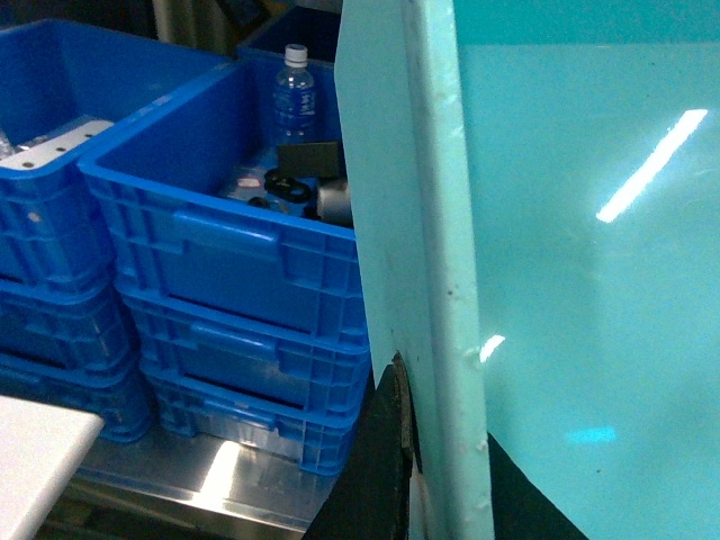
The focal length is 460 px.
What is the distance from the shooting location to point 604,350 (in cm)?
16.1

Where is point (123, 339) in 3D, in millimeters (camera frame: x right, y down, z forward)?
(-316, 73, 583)

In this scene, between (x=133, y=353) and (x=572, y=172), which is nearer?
(x=572, y=172)

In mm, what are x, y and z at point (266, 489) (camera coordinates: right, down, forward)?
(-158, 316, 692)

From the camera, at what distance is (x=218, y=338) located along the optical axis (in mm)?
518

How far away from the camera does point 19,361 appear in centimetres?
60.0

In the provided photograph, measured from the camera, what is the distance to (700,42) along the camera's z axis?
165 mm

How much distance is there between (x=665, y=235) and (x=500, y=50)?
88 mm

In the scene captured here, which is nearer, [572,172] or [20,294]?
[572,172]

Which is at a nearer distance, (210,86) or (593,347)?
(593,347)

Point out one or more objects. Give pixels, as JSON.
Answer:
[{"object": "water bottle", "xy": [295, 101]}]

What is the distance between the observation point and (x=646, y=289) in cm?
16.4

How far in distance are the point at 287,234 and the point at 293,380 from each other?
21.8cm

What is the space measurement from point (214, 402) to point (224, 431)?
9.1cm

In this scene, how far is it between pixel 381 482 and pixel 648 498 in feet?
0.489

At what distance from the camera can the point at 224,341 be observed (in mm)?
522

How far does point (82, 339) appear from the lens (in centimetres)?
53.9

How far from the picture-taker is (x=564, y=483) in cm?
15.9
